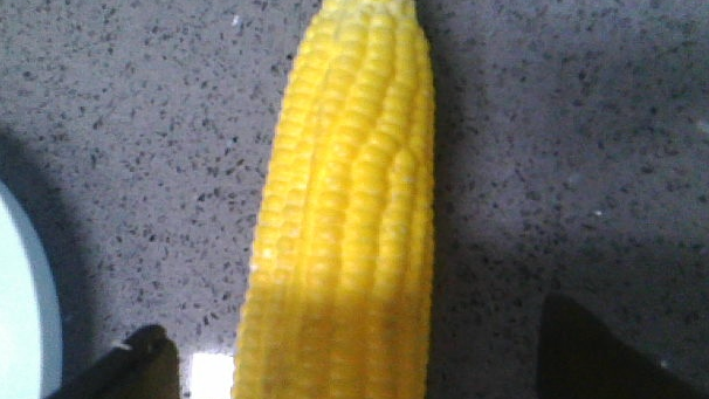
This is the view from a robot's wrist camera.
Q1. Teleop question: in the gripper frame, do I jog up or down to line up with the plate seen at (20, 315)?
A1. down

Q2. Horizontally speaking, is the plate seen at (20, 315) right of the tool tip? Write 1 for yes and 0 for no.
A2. 0

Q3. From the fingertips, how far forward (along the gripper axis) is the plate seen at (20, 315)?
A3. around 0.068 m

